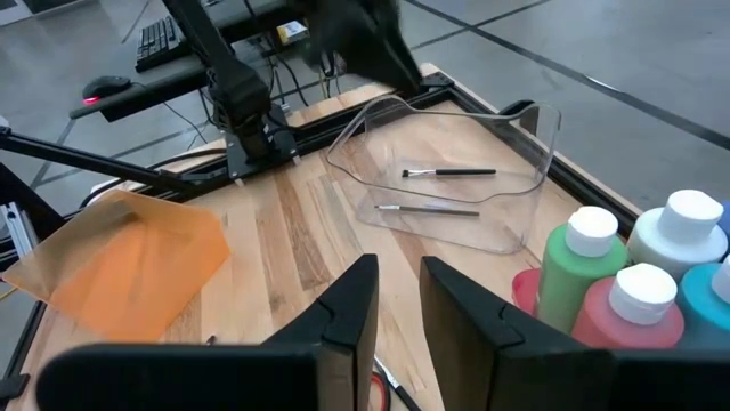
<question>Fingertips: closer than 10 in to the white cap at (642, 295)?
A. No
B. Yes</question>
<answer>B</answer>
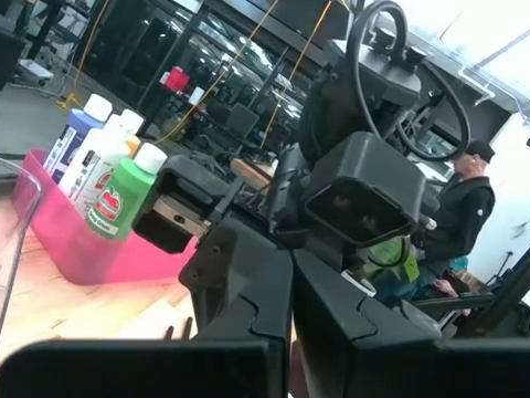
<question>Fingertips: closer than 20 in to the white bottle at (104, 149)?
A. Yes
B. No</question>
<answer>A</answer>
